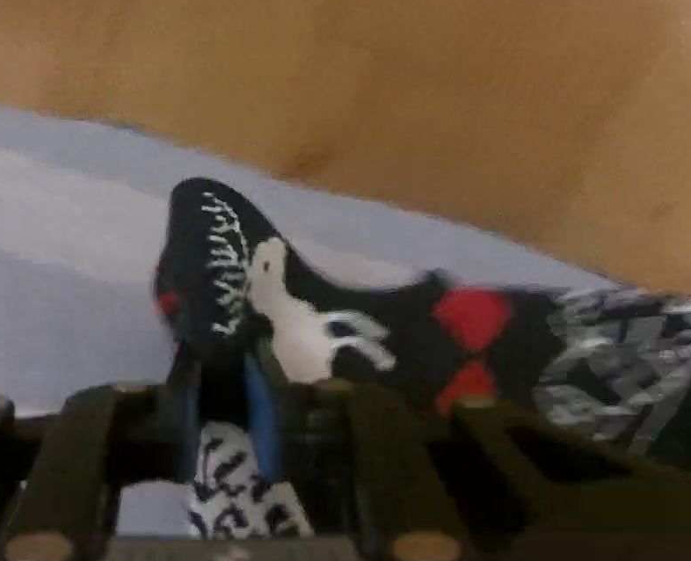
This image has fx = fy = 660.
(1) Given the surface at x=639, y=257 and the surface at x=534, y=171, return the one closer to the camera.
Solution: surface at x=534, y=171
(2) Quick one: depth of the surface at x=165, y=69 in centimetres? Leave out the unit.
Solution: 27.5
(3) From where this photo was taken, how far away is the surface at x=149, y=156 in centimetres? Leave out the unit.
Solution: 23.6
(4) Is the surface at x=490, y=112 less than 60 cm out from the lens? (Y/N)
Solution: Y.
